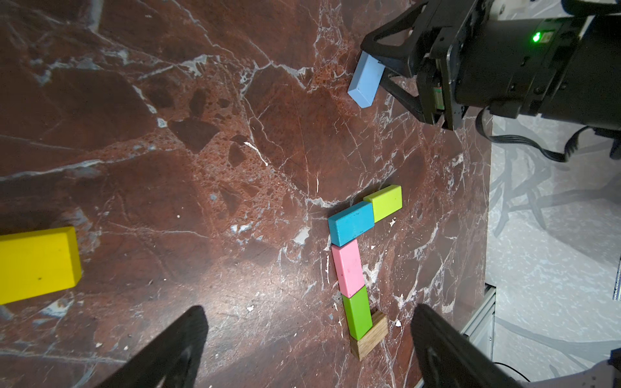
How wide should I open the fingers to get around the light blue block seen at (352,221)? 0.034m
What is the true length of the pink block seen at (346,253), not its size in pixels? 0.061m
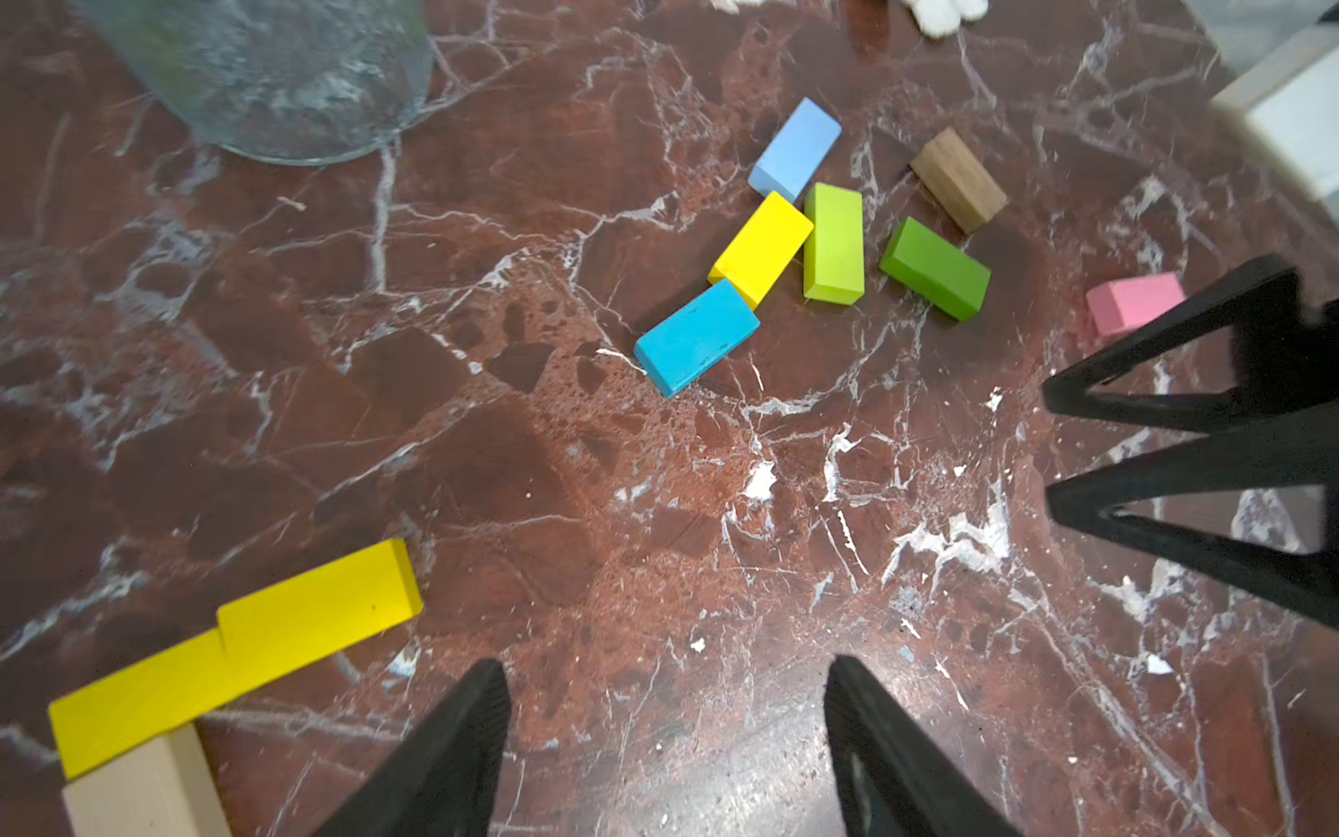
How wide should I open the fingers to get around the green block seen at (923,259)? 0.034m
What is the true length of the blue block seen at (713,323), not its size in pixels? 0.063m
